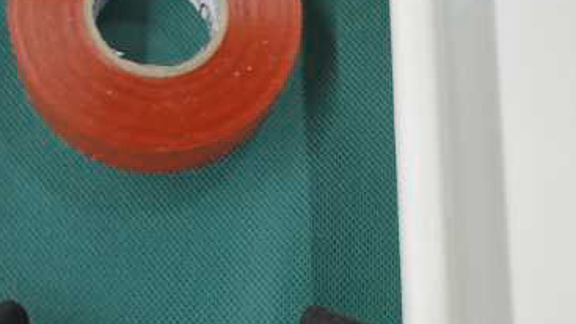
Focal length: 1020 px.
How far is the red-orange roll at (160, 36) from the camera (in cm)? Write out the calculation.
Actual size ≈ 7.2 cm
Edge pixels: (11, 36), (300, 36)
Size in the image = 300 - 11 = 289 px
Depth = focal length × actual size / size in the image = 1020 × 7.2 / 289 = 25.4 cm
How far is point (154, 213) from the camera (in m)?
0.26
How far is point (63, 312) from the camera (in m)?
0.26
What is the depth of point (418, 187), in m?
0.23
